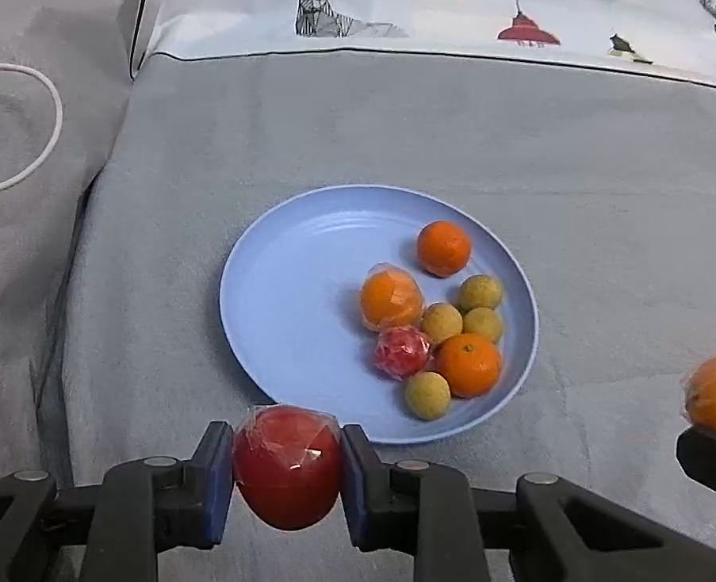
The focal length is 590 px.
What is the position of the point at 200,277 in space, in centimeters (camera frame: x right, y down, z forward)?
(-10.4, -0.9, 38.0)

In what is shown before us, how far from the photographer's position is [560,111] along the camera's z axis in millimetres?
555

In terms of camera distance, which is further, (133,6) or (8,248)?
(133,6)

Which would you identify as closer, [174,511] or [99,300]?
[174,511]

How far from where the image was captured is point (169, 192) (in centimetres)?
42.9

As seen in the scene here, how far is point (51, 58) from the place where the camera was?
329 mm

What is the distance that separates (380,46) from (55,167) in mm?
404

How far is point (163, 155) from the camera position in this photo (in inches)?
17.88

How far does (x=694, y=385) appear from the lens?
164 millimetres

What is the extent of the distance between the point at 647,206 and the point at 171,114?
0.433m

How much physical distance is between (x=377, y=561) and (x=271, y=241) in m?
0.215

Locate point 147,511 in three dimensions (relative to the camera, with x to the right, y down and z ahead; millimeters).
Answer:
(-31, 34, 81)

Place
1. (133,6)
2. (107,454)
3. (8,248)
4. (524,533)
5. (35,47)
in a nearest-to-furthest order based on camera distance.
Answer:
(524,533)
(8,248)
(107,454)
(35,47)
(133,6)

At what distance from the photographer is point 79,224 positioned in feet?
1.205

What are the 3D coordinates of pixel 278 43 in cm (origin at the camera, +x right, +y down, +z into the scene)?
(-8.0, -26.6, 58.9)

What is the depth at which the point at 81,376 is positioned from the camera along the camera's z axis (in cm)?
28.8

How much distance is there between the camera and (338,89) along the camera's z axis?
0.541 m

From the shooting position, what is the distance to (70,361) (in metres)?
0.292

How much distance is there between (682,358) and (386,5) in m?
0.499

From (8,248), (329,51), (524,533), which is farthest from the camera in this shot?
(329,51)

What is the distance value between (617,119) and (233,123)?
38.9cm

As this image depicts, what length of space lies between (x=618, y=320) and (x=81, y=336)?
357 millimetres

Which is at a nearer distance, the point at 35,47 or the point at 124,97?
the point at 35,47
